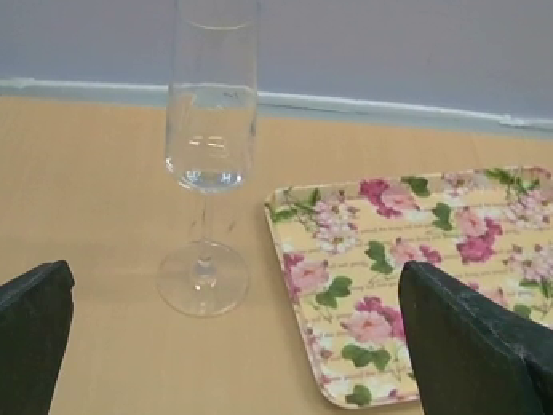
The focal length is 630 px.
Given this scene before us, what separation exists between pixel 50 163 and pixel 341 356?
32.2 centimetres

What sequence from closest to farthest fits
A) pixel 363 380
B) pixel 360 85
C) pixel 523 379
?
pixel 523 379
pixel 363 380
pixel 360 85

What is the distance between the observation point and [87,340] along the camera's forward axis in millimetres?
458

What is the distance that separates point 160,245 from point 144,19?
24.8 centimetres

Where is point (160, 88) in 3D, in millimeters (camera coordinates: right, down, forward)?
(-128, -131, 684)

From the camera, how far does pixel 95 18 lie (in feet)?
2.063

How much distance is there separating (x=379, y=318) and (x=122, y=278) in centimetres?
20.8

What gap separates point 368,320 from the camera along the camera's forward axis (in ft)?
1.624

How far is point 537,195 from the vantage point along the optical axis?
0.618 metres

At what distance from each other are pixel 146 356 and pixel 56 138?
262 millimetres

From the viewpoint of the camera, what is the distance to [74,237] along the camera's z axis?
52.4 cm

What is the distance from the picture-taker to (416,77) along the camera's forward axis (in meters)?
0.683

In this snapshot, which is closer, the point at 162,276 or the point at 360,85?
the point at 162,276

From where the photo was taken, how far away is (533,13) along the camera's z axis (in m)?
0.628

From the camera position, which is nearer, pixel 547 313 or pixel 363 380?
pixel 363 380

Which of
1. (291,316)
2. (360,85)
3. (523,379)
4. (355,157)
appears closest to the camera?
(523,379)

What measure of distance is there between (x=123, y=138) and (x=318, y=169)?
19.5 cm

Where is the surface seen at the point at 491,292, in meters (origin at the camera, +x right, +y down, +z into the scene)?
(0.179, 0.071, 0.527)

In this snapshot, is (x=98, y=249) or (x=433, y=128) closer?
(x=98, y=249)

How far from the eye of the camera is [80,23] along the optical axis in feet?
2.072

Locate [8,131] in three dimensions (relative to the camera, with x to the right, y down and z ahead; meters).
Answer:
(-0.263, -0.075, 0.605)

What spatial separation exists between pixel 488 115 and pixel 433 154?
11.5 centimetres

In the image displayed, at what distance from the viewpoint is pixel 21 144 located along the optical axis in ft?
1.950
